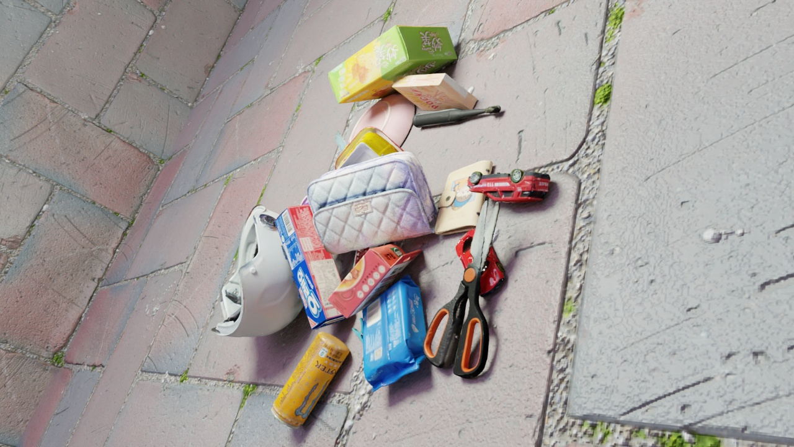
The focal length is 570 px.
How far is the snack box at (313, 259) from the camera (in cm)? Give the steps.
Endpoints: (293, 206), (334, 323)
Real size ≈ 20.8 cm
Size in the image = √((334 − 293)² + (323 − 206)²) = 124 px
Depth = focal length × real size / size in the image = 570 × 20.8 / 124 = 95.6 cm
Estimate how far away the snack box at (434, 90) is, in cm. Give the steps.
Endpoints: (392, 86), (477, 101)
Real size ≈ 15.5 cm
Size in the image = √((477 − 392)² + (101 − 86)²) = 86 px
Depth = focal length × real size / size in the image = 570 × 15.5 / 86 = 102.7 cm
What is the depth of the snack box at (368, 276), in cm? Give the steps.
Endpoints: (399, 246), (339, 311)
Real size ≈ 13.4 cm
Size in the image = √((399 − 339)² + (311 − 246)²) = 88 px
Depth = focal length × real size / size in the image = 570 × 13.4 / 88 = 86.8 cm
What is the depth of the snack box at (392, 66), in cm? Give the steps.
Endpoints: (332, 88), (449, 32)
Real size ≈ 25.6 cm
Size in the image = √((449 − 332)² + (88 − 32)²) = 130 px
Depth = focal length × real size / size in the image = 570 × 25.6 / 130 = 112.2 cm
